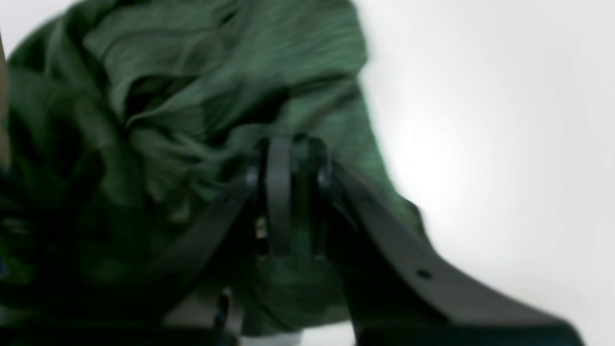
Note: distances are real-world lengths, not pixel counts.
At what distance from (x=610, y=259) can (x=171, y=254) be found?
20.5 cm

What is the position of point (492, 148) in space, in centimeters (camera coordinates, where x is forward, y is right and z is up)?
(14.3, 9.4, 1.3)

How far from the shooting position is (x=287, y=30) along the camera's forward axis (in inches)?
5.17

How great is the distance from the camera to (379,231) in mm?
70

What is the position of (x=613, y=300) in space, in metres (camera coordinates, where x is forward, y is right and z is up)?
(0.144, 0.162, -0.067)

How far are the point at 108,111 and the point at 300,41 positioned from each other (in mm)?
98

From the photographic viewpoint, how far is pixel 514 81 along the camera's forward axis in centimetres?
13.8

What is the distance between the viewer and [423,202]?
0.152m

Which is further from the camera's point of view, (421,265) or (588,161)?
(588,161)

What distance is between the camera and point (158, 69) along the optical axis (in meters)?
0.134

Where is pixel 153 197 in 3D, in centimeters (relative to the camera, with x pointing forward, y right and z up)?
(13.9, -7.4, -1.2)

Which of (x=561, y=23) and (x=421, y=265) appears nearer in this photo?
(x=421, y=265)

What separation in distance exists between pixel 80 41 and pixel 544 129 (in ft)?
0.763

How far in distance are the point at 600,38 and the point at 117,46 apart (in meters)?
0.230

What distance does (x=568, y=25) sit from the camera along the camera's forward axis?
0.132 metres

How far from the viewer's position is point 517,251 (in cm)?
14.8

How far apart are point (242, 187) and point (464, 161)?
11.7cm

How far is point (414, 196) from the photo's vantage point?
0.499 ft

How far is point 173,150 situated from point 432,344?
0.427 feet

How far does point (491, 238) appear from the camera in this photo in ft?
0.489
